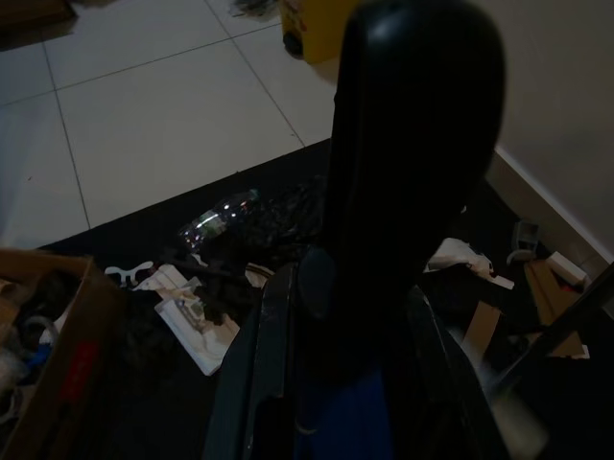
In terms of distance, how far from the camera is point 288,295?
0.262 ft

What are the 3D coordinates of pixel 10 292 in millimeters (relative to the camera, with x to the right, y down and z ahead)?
(-483, 101, 607)

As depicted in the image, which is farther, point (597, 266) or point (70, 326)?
point (597, 266)

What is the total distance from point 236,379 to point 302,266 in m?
0.025

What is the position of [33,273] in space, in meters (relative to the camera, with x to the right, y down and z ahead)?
(-0.437, 0.068, 0.596)

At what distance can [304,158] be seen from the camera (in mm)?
829

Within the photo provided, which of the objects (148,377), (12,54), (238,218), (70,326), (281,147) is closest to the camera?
(70,326)

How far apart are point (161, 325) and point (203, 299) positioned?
0.276 feet

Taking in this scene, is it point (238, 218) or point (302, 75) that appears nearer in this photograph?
point (238, 218)

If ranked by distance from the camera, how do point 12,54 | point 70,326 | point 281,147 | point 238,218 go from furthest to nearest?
1. point 12,54
2. point 281,147
3. point 238,218
4. point 70,326

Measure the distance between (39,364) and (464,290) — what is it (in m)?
0.670

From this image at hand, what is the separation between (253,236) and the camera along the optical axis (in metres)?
0.632

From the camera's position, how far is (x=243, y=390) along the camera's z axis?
65 millimetres

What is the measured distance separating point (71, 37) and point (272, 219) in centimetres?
88.3

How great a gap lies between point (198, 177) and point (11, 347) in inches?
17.26

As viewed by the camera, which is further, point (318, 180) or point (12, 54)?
point (12, 54)

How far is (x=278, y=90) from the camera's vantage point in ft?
3.104

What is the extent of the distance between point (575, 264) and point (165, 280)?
28.93 inches

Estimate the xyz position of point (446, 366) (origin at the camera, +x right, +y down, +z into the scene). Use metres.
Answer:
(0.025, 0.025, 0.069)

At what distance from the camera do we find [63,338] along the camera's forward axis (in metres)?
0.480

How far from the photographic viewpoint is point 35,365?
52.9 centimetres

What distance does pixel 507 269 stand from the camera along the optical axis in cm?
69.4

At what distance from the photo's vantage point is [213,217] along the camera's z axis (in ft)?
2.319
